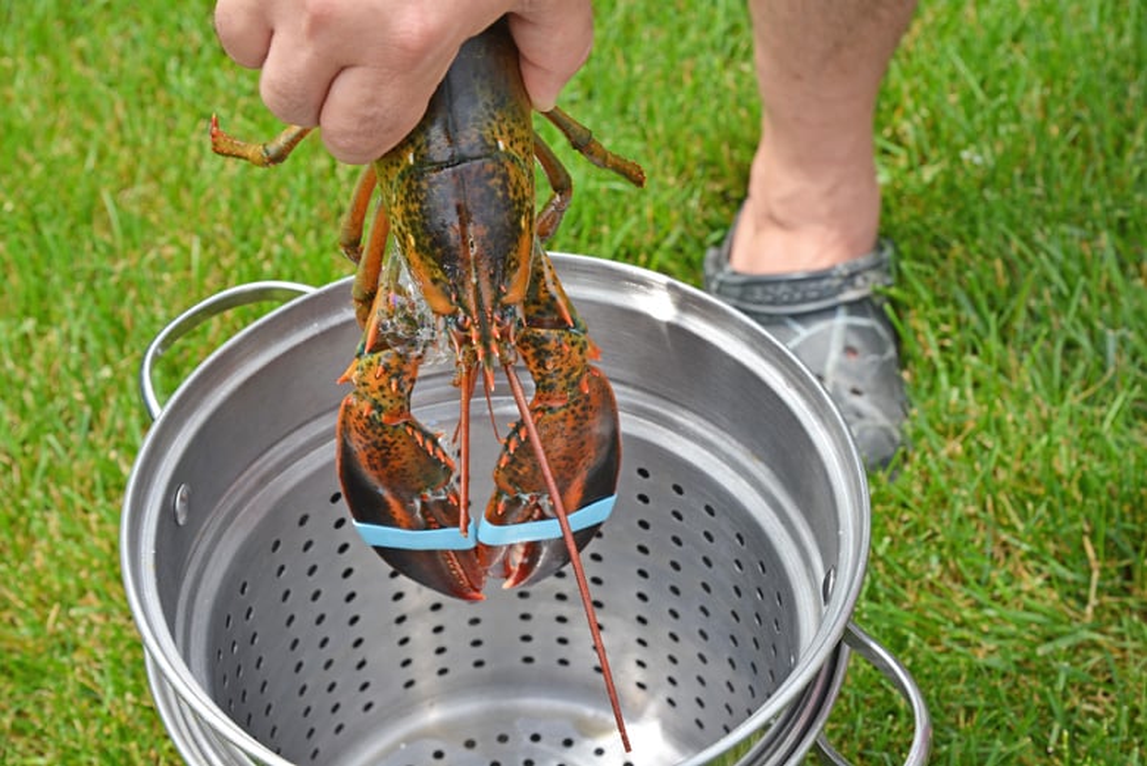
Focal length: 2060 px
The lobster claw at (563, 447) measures 1.8 inches across.
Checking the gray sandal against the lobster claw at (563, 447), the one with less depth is the lobster claw.
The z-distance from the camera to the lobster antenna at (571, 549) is 28.3 inches.
